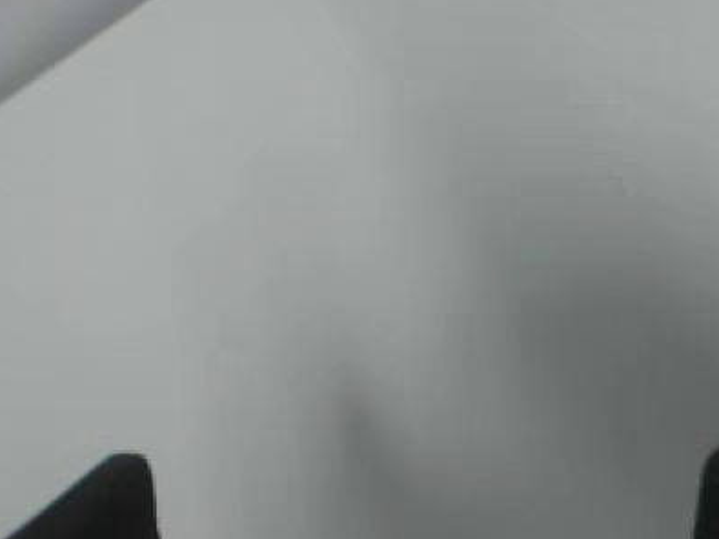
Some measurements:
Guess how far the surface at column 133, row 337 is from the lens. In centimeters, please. 26.6 centimeters
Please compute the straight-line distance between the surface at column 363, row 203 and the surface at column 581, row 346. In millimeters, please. 73 millimeters
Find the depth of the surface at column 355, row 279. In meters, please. 0.232 meters
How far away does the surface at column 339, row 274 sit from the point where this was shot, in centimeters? 23.6 centimeters
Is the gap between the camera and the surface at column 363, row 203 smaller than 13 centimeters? No
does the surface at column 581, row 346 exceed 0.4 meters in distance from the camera No
